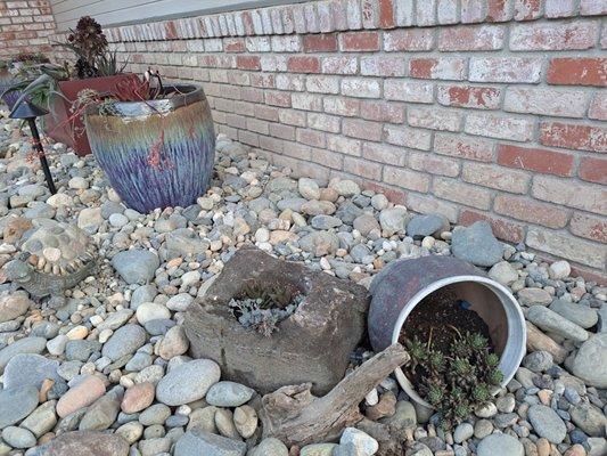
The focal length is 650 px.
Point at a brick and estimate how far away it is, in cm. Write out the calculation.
Location: (554, 35)
Edges: (510, 38), (598, 32)
Span in pixels = √((598 - 510)² + (38 - 32)²) = 88 px
Actual span ≈ 18.9 cm
Distance = focal length · actual span / span in pixels = 650 · 18.9 / 88 = 139.6 cm
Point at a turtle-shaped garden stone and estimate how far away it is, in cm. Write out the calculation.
Location: (52, 260)
Edges: (13, 282), (90, 238)
Span in pixels = √((90 - 13)² + (282 - 238)²) = 89 px
Actual span ≈ 21.7 cm
Distance = focal length · actual span / span in pixels = 650 · 21.7 / 89 = 158.5 cm
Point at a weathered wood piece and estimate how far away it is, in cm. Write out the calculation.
Location: (328, 408)
Edges: (263, 436), (408, 359)
Span in pixels = √((408 - 263)² + (436 - 359)²) = 164 px
Actual span ≈ 30.4 cm
Distance = focal length · actual span / span in pixels = 650 · 30.4 / 164 = 120.5 cm
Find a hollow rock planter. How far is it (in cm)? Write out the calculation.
Location: (295, 334)
Edges: (183, 323), (363, 330)
Span in pixels = √((363 - 183)² + (330 - 323)²) = 180 px
Actual span ≈ 36.5 cm
Distance = focal length · actual span / span in pixels = 650 · 36.5 / 180 = 131.8 cm
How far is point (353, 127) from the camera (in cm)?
193.8
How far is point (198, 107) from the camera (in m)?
1.897
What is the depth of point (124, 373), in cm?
139.3
